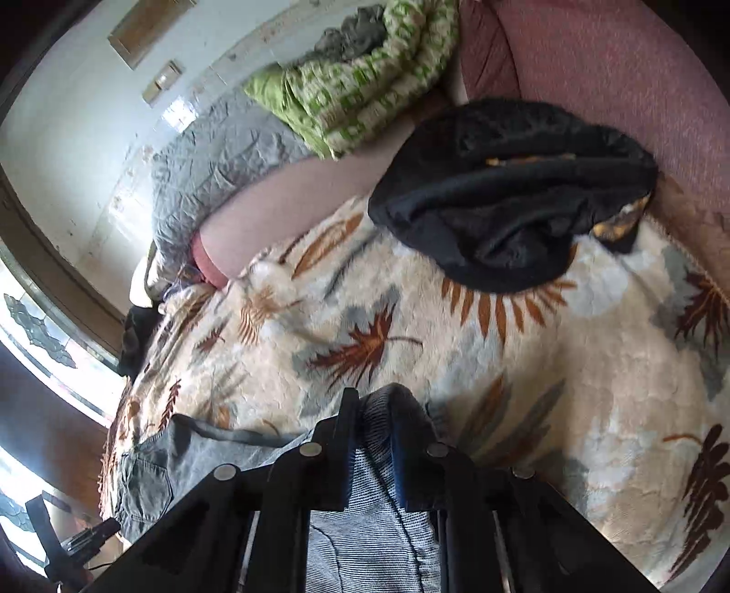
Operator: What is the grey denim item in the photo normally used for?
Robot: It is worn as clothing.
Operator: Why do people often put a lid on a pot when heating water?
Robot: The lid traps heat, so the water boils faster.
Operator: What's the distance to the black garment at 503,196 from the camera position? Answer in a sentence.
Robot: The photo places the black garment at 503,196 at a depth of 263 millimeters.
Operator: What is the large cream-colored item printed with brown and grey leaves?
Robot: A blanket or bedspread
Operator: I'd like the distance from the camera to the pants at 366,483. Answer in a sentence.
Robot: As far as I can tell, the pants at 366,483 are 112 millimeters from the camera.
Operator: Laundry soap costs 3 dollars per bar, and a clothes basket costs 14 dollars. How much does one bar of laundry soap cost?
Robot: 3 dollars
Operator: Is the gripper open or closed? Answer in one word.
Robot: Closed
